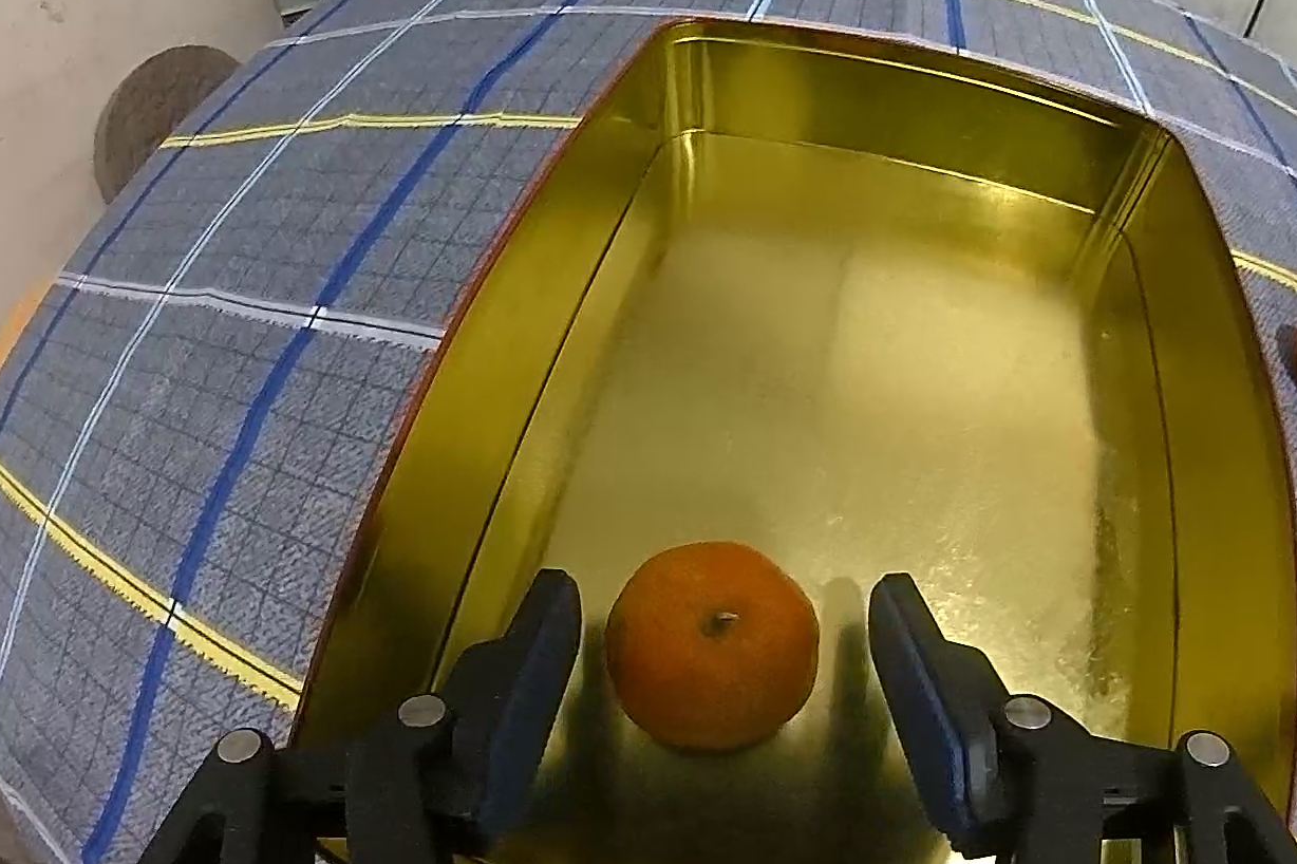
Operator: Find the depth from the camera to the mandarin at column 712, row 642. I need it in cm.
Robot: 10.5cm
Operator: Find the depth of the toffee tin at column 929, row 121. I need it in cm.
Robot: 19.2cm
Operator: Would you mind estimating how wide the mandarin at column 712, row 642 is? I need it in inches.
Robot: 1.5in
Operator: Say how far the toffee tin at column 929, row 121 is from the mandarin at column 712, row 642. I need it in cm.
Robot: 17.7cm
